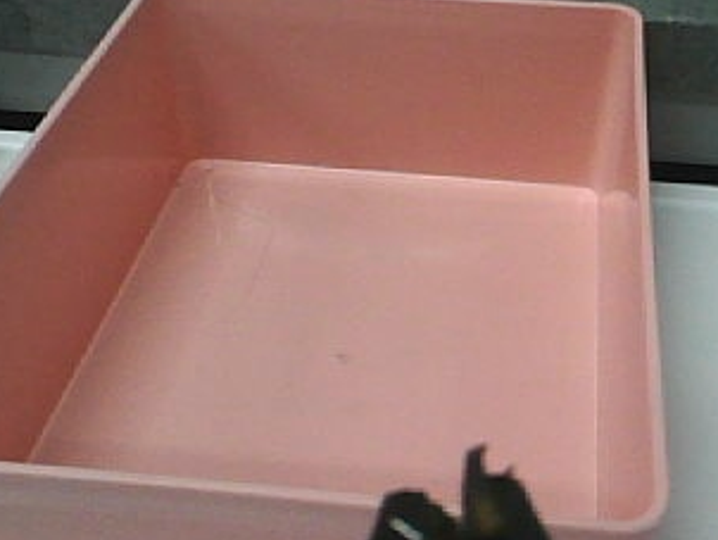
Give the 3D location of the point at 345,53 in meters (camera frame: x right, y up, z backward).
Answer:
(-0.006, 0.107, -0.577)

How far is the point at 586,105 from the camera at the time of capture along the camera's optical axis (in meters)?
0.57

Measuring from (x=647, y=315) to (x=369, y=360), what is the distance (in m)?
0.16

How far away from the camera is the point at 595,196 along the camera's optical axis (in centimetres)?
59.5

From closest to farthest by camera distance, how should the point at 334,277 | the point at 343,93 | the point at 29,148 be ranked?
the point at 29,148 → the point at 334,277 → the point at 343,93

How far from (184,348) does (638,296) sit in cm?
21.0

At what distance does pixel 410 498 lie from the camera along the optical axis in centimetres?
11.7

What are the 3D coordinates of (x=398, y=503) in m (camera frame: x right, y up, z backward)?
(0.004, -0.022, -0.112)

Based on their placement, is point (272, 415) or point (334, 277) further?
point (334, 277)

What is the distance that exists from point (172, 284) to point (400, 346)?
11.4cm

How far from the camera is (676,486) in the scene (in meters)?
0.45

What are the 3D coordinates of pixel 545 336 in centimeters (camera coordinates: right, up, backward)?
(8.3, -3.0, -51.7)

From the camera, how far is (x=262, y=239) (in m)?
0.58

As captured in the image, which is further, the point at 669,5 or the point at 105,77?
the point at 669,5

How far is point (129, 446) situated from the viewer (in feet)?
1.55

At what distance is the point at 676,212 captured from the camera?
1.930ft

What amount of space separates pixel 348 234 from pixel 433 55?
0.318ft

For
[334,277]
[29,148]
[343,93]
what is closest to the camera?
[29,148]

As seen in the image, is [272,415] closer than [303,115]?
Yes

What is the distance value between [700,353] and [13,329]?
286 mm

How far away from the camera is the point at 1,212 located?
17.26 inches

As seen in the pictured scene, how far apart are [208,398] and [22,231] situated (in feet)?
0.33

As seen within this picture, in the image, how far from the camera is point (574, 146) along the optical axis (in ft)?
1.93
